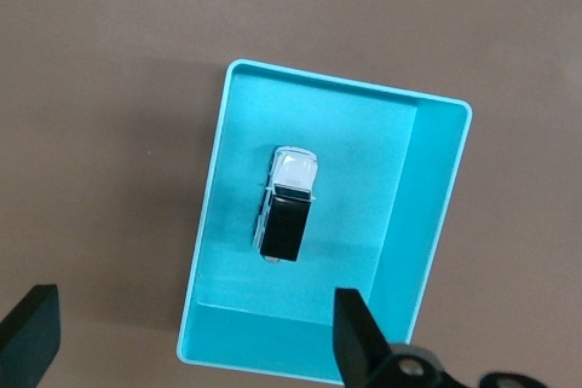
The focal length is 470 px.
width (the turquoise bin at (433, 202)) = 25.9 centimetres
